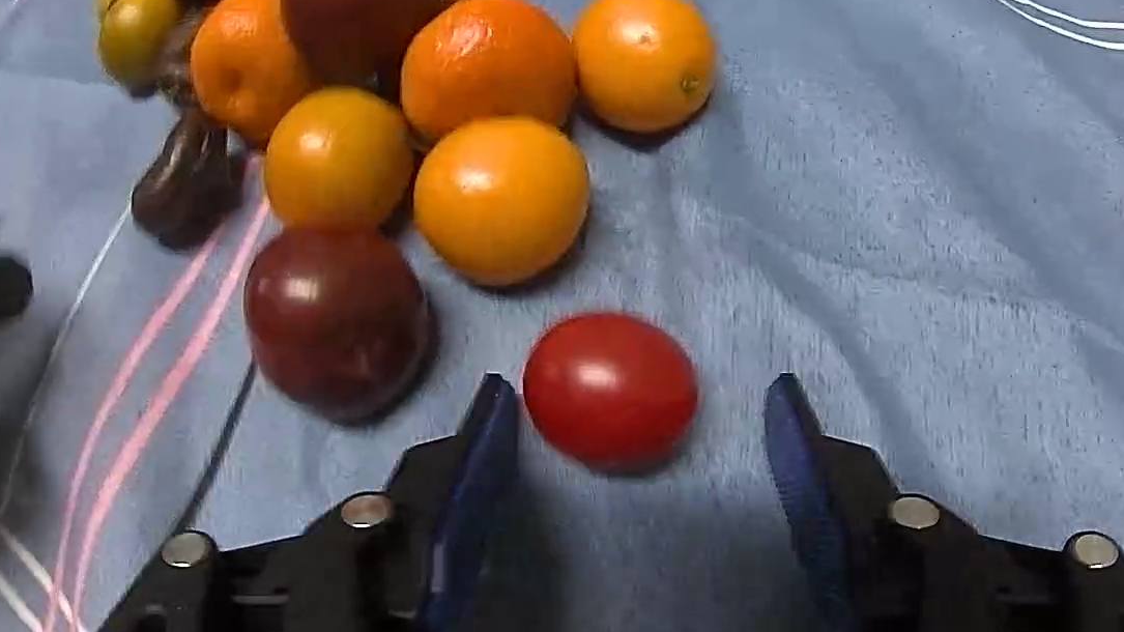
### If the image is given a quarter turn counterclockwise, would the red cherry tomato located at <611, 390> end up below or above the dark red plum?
above

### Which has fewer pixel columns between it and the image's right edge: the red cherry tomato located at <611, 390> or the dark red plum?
the red cherry tomato

